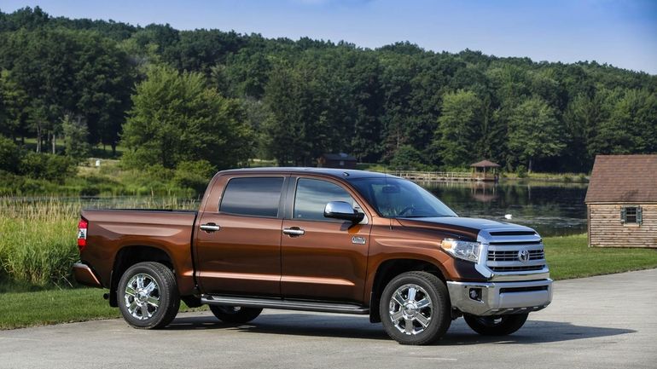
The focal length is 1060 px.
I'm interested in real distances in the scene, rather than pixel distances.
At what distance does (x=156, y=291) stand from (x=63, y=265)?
387 inches

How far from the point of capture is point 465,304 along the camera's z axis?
11.8 metres

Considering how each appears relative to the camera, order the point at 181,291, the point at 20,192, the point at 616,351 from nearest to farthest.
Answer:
the point at 616,351
the point at 181,291
the point at 20,192

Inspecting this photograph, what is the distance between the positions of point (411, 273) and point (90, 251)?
4696mm

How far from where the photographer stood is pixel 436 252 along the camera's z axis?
12.0 meters

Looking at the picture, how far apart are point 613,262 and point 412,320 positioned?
23.8 metres

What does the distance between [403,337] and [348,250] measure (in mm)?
1229

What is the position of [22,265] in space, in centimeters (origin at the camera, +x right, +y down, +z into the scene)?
(-652, 173, 2256)

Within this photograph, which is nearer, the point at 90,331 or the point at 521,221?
the point at 90,331

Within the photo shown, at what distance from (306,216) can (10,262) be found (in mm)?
11613

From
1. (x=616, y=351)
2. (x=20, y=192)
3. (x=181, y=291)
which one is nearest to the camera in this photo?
(x=616, y=351)

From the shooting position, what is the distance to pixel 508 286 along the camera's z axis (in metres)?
12.0

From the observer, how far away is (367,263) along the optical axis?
12.5m

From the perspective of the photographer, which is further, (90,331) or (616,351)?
(90,331)

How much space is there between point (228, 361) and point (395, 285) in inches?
90.7

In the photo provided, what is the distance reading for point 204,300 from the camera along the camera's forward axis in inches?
533

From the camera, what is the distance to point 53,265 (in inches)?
893

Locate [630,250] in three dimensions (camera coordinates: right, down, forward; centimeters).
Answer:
(1495, 326, 5250)

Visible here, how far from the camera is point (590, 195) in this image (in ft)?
186

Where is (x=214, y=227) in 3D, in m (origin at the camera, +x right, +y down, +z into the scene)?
(-1.44, 0.54, 13.43)

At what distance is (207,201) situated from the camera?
13703 millimetres

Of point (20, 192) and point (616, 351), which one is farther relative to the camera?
point (20, 192)

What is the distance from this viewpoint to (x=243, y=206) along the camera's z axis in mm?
13469
